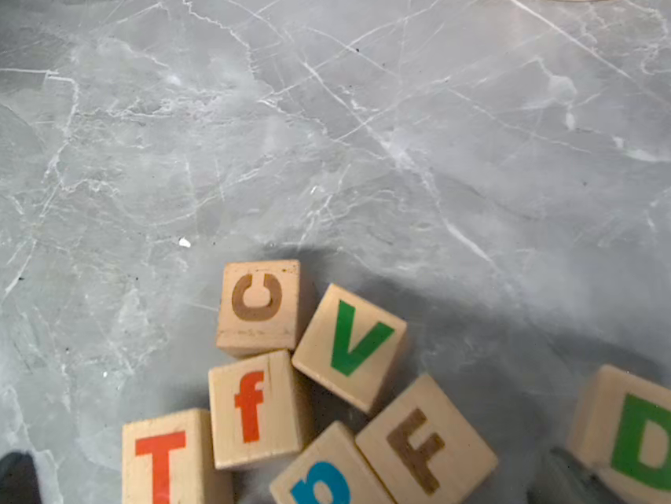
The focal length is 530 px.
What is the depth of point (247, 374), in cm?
18.0
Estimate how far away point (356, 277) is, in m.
0.22
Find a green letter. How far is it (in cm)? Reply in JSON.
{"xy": [662, 477], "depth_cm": 14.1}
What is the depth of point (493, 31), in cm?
25.0
